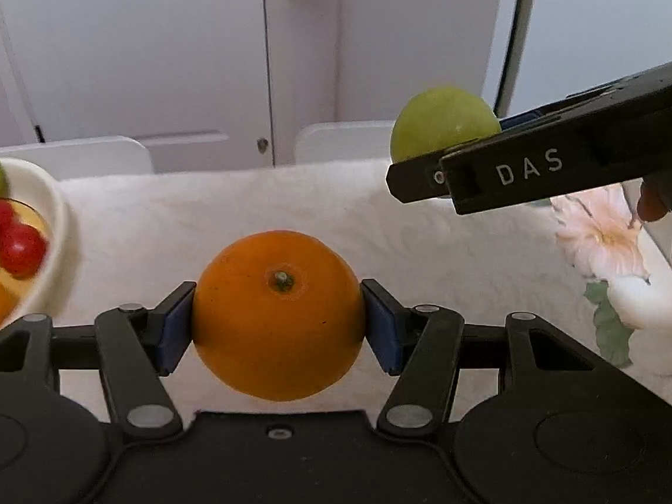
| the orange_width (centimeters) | 5.1 |
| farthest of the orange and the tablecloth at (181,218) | tablecloth |
